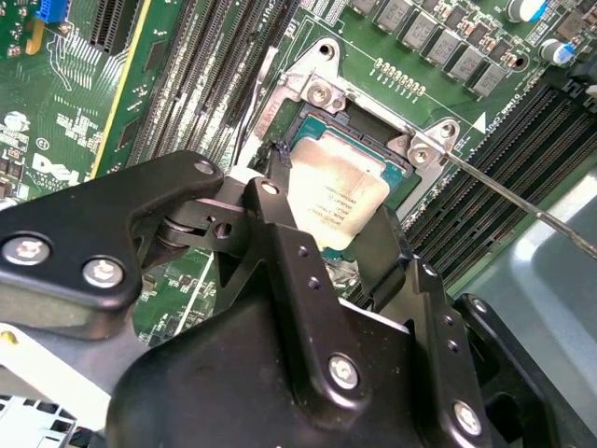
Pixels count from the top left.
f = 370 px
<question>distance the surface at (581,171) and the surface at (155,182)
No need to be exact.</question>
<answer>As the crow flies, the surface at (581,171) to the surface at (155,182) is 166 millimeters.</answer>
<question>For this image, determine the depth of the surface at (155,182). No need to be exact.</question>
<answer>The surface at (155,182) appears at a camera distance of 93 millimeters.</answer>
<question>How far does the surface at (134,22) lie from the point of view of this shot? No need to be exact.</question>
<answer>The distance between the lens and the surface at (134,22) is 128 millimeters.</answer>
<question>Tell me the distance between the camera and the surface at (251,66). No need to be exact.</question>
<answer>The distance from the camera to the surface at (251,66) is 134 millimeters.</answer>
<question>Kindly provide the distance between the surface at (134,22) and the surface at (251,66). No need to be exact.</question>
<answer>The surface at (134,22) and the surface at (251,66) sit about 43 millimeters from each other.</answer>
